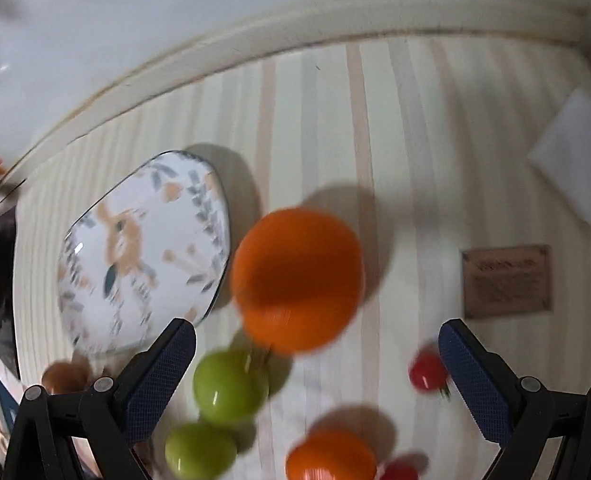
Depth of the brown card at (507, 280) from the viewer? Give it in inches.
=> 6.2 inches
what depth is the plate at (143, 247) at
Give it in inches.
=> 9.9 inches
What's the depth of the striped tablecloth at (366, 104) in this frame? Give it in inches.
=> 8.2 inches
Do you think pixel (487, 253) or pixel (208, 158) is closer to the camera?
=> pixel (487, 253)
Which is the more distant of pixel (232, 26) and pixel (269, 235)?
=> pixel (232, 26)
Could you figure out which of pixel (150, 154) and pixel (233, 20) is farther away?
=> pixel (150, 154)
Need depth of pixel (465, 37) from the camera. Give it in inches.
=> 7.4 inches
